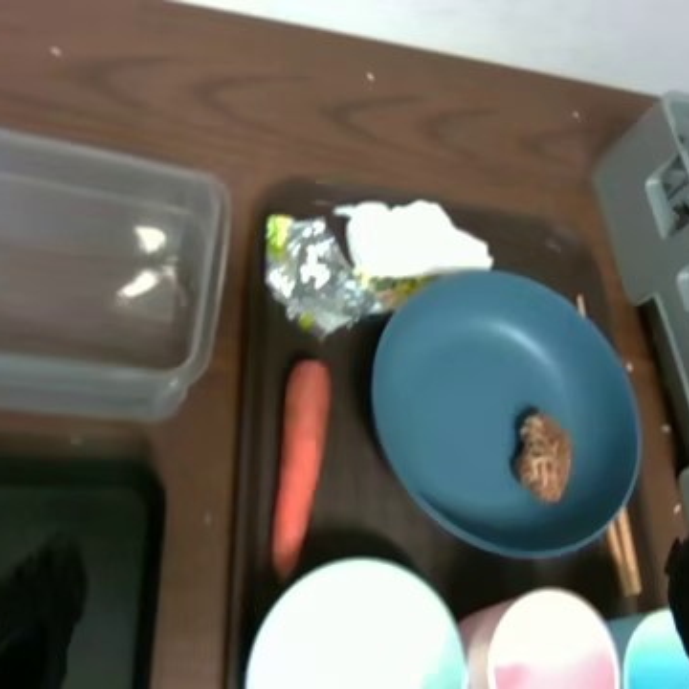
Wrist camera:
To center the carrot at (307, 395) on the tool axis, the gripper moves 5 centimetres left and 13 centimetres down.
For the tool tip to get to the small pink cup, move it 9 centimetres right, 23 centimetres down and 17 centimetres forward.
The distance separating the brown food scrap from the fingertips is 36 centimetres.
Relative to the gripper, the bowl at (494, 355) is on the right.
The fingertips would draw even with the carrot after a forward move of 27 centimetres.
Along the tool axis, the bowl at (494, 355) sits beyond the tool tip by 36 centimetres.
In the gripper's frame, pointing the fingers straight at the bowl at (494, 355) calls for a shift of 9 centimetres right and 15 centimetres down.
